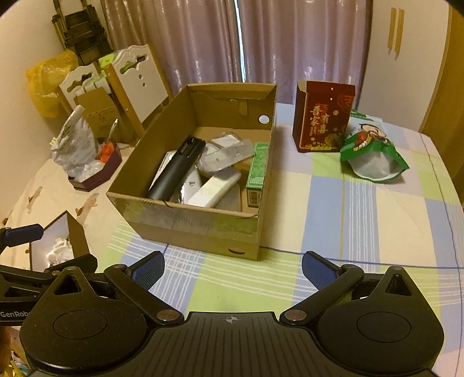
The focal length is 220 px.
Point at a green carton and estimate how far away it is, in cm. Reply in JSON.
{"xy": [258, 165], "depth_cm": 35.9}
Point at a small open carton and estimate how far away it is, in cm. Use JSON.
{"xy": [72, 235], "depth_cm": 58.9}
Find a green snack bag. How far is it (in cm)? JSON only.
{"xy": [371, 153], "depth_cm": 35.4}
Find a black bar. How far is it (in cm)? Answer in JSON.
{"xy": [176, 170], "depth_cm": 35.4}
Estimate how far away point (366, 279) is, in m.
0.074
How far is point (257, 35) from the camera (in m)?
1.067
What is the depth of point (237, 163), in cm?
43.0
